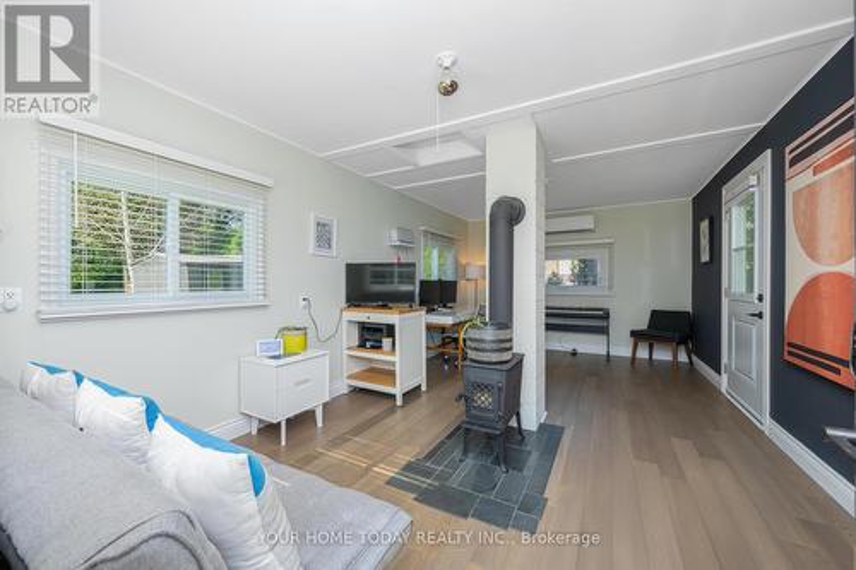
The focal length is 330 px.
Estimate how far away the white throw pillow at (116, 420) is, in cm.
93.9
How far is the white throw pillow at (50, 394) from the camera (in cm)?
119.7
